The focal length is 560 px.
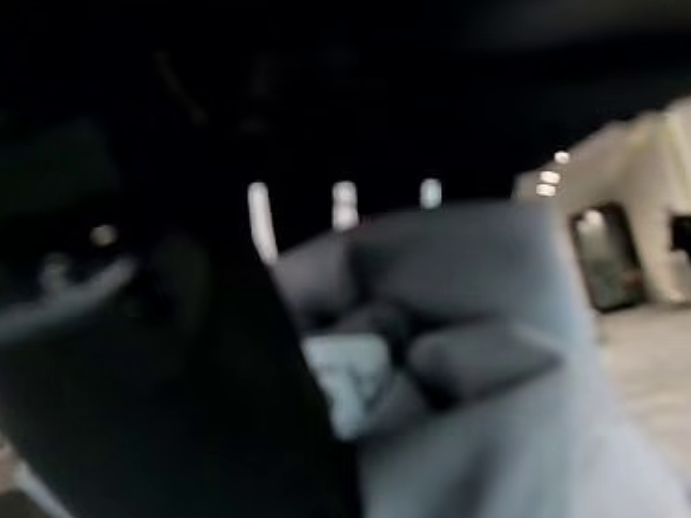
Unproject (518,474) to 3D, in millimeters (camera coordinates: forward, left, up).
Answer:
(85, -27, -34)

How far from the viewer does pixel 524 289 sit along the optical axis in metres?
0.105

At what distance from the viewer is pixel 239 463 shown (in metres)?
0.068

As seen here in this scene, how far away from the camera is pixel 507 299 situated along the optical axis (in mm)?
106

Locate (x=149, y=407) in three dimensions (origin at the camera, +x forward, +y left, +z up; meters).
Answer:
(0.063, 0.021, -0.016)

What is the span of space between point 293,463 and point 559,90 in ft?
0.178

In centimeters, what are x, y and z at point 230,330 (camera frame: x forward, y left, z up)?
(6.4, 1.3, -0.8)

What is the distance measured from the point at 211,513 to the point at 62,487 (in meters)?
0.017

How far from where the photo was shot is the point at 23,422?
0.203ft

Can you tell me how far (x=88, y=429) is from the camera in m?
0.063

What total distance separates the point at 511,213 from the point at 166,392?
73mm

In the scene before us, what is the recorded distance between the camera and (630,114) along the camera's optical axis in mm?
66

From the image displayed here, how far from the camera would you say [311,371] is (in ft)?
0.248

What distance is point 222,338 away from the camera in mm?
64

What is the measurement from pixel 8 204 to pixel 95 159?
0.010 metres

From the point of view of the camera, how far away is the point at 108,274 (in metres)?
0.058

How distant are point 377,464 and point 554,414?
0.111 ft

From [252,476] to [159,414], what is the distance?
1.4cm
